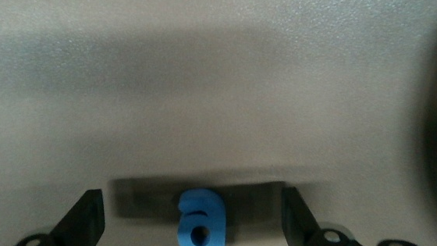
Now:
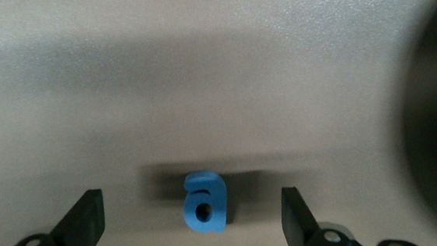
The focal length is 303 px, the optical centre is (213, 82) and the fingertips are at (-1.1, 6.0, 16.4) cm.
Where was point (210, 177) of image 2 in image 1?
[207, 196]
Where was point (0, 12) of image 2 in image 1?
out of view
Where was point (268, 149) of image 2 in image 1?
[271, 163]
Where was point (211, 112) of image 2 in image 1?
[210, 124]
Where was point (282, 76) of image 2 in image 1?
[289, 84]
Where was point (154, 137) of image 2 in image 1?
[145, 150]
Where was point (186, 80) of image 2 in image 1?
[182, 89]
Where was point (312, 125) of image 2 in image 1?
[322, 139]
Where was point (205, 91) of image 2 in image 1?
[203, 101]
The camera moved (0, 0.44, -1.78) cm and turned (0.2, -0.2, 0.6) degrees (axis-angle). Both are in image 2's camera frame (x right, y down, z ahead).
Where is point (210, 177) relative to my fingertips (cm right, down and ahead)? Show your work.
Match in image 1: (207, 196)
Lens distortion: small
Corrected for the turn = (207, 196) rotated by (-0.2, 0.2, -0.6) degrees = (209, 197)
Parallax in y = 197 - 177 = 20 px
Pixels from centre = 197 - 82 = 115 px
Depth = (focal length × move down - pixels from centre × move ahead) / parallax = (303 × 0.44 - 115 × (-1.78)) / 20 = (133.32 - (-204.7)) / 20 = 338.02 / 20 = 16.9 cm
Right of the camera = (x - centre x) × depth / focal length = (210 - 213) × 16.9 / 303 = -0.2 cm
Down from the camera = (y - centre y) × depth / focal length = (177 - 82) × 16.9 / 303 = 5.3 cm
From the fingertips = (right, down, depth) - fingertips = (-0.2, 5.3, 16.9) - (-1.1, 6.0, 16.4) = (0.9, -0.7, 0.5) cm
Would closing now pinch that exact spot? maybe
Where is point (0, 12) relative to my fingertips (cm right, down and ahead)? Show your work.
Match in image 1: out of view, so can't triangulate
Estimated depth ≈ 15.9 cm
Right of the camera = (x - centre x) × depth / focal length = (0 - 213) × 15.9 / 303 = -11.2 cm
Down from the camera = (y - centre y) × depth / focal length = (12 - 82) × 15.9 / 303 = -3.7 cm
From the fingertips = (right, down, depth) - fingertips = (-11.2, -3.7, 15.9) - (-1.1, 6.0, 16.4) = (-10.1, -9.7, -0.5) cm
Would closing now pinch that exact spot? no
